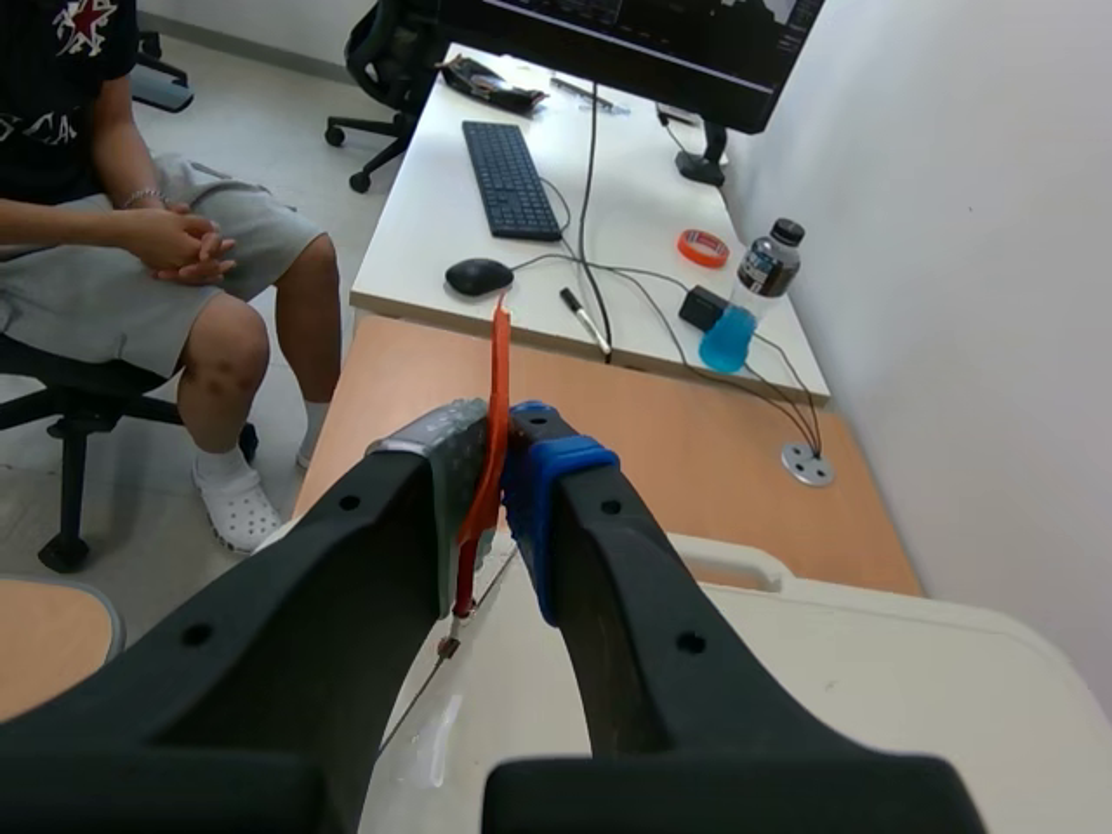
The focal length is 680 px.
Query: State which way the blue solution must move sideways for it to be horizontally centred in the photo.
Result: left
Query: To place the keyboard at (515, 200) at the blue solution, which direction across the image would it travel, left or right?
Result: right
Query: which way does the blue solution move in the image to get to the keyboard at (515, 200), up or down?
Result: up
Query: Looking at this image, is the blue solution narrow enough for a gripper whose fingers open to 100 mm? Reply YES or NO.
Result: YES
